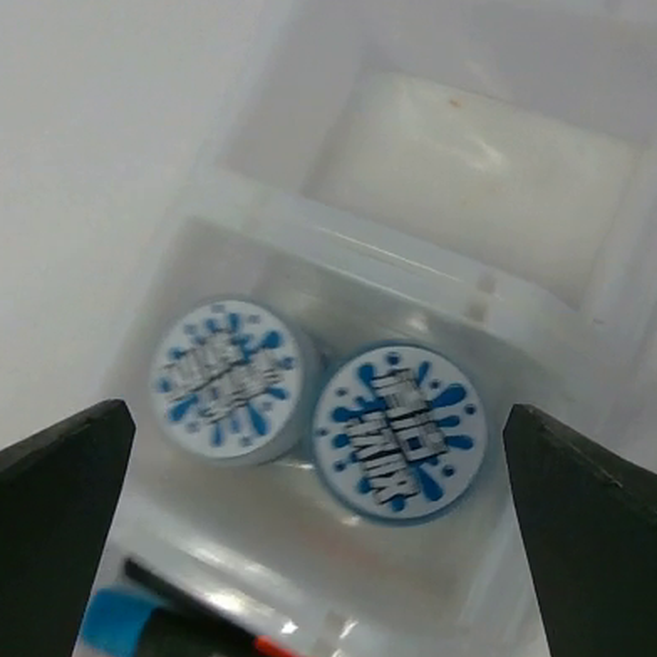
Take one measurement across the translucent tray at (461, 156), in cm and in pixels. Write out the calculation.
True span ≈ 17.8 cm
Opposite edges: (171, 227), (607, 406)
Span in pixels = √((607 - 171)² + (406 - 227)²) = 471 px
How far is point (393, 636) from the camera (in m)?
0.207
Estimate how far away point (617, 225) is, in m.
0.253
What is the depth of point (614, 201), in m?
0.292
